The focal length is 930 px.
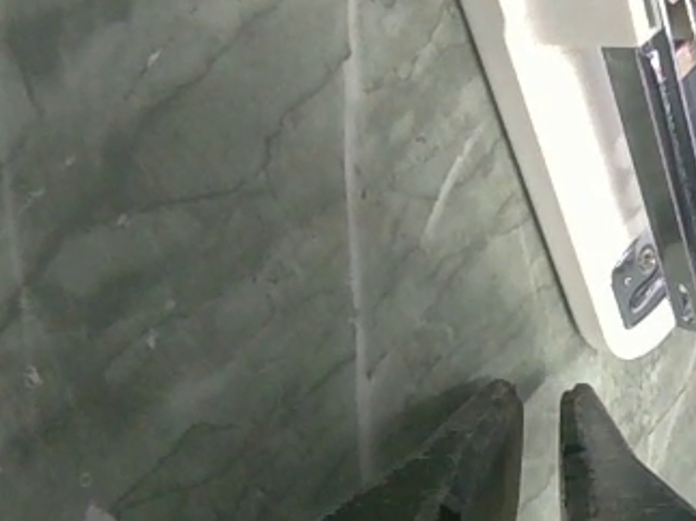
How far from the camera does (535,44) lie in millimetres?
129

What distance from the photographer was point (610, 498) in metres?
0.090

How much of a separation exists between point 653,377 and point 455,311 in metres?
0.060

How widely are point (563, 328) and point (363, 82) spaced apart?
0.196ft

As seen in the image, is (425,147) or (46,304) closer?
(46,304)

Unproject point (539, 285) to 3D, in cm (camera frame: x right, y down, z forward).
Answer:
(3.2, 0.4, 15.1)

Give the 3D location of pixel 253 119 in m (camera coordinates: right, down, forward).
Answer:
(-0.010, -0.016, 0.115)

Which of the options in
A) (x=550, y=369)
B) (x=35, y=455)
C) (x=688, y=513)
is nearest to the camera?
(x=688, y=513)

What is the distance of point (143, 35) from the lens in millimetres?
105

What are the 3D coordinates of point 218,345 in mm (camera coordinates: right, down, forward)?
(-15, 10, 117)

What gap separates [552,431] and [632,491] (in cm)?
6.7

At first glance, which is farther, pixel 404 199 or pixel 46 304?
pixel 404 199

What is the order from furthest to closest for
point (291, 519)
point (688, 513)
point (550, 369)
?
point (550, 369) > point (291, 519) > point (688, 513)

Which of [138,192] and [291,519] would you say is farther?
[291,519]

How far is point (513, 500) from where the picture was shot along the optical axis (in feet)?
0.483

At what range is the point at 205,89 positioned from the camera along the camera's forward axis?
0.110 meters

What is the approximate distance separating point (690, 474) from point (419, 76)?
118mm

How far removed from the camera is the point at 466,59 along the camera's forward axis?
132 mm

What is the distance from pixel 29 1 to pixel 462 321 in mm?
72

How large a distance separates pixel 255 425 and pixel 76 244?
0.107ft

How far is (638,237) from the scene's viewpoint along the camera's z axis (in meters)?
0.150

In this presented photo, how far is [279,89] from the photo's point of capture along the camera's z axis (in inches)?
4.56

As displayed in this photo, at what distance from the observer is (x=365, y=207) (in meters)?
0.127
